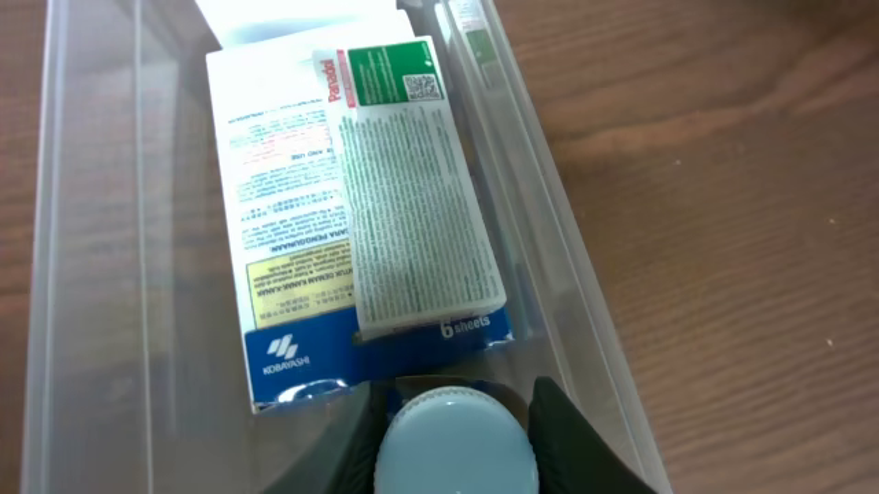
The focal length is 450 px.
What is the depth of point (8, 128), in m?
0.23
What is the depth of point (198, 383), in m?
0.19
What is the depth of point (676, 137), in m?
0.24
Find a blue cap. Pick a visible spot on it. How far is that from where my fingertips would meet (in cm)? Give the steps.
Where the fingertips would meet: pixel (438, 405), depth: about 9.5 cm
Blue cap: pixel (456, 446), depth: about 7.8 cm
Forward = object depth - fingertip depth = 7.8 - 9.5 = -1.7 cm
Right of the fingertips: about 0.3 cm
Down from the fingertips: about 0.1 cm
Total distance = sqrt(forward^2 + right^2 + down^2) = sqrt((-1.7)^2 + 0.3^2 + 0.1^2) = 1.7 cm
